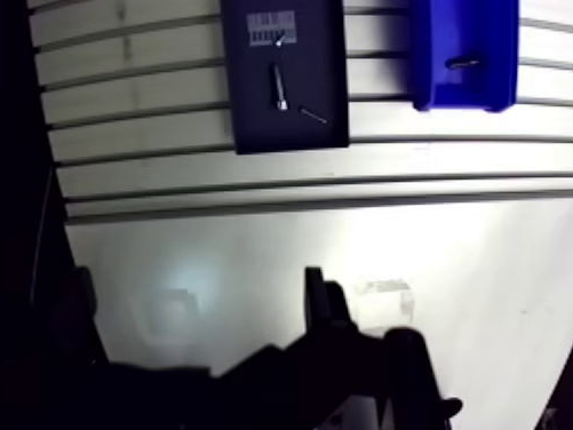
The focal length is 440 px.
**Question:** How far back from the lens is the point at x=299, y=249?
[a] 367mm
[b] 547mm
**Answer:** b

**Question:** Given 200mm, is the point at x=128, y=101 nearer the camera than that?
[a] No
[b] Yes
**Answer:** a

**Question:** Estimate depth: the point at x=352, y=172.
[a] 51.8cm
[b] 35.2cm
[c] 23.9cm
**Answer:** a

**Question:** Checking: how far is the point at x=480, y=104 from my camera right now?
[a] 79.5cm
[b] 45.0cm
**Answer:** b

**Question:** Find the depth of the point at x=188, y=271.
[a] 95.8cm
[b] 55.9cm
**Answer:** b

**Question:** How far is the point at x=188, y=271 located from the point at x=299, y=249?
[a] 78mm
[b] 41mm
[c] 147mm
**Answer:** c

